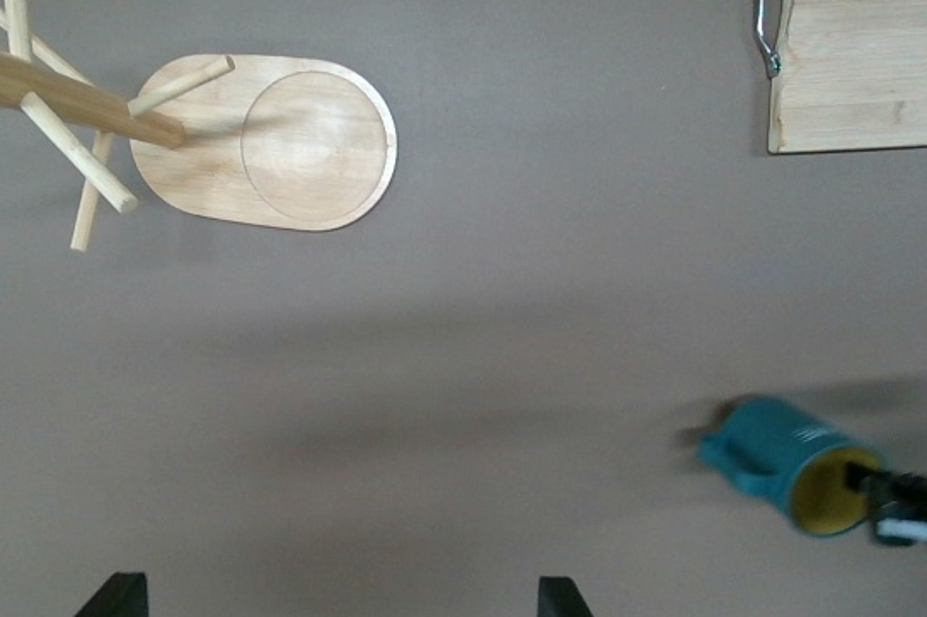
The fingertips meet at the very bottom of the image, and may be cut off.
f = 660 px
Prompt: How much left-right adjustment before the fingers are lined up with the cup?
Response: About 0.301 metres right, I think.

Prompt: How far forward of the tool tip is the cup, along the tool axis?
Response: I'd say 0.313 metres.

